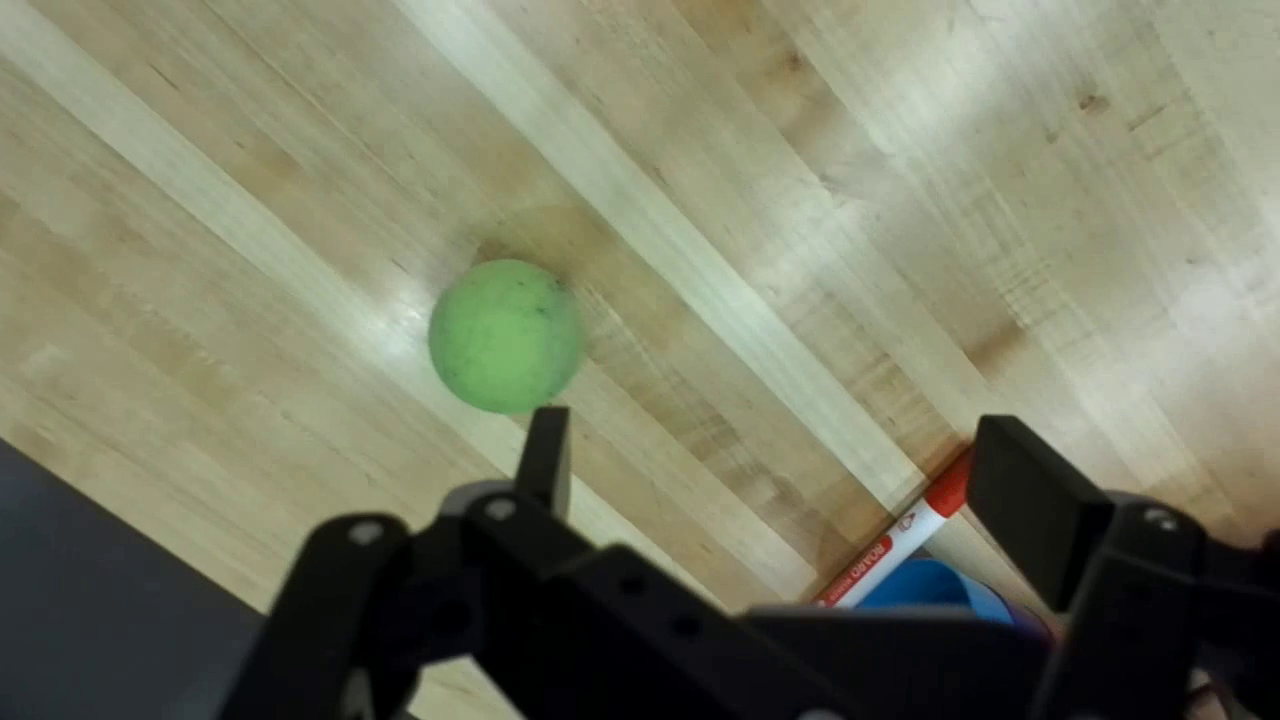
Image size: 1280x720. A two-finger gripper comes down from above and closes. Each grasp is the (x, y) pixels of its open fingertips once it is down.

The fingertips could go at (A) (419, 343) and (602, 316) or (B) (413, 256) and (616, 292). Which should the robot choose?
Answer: A

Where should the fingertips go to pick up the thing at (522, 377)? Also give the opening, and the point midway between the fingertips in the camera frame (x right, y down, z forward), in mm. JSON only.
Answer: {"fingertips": [[416, 287], [601, 372]], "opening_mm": 85, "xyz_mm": [-55, -12, 312]}

